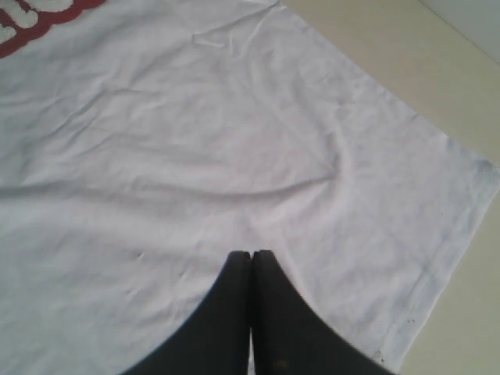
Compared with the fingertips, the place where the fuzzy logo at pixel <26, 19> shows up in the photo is higher.
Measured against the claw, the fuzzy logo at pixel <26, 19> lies left.
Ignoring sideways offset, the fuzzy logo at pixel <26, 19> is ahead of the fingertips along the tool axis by 24 centimeters.
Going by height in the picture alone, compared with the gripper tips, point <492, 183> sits higher.
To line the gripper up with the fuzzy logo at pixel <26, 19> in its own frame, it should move 18 centimeters left and 8 centimeters up.
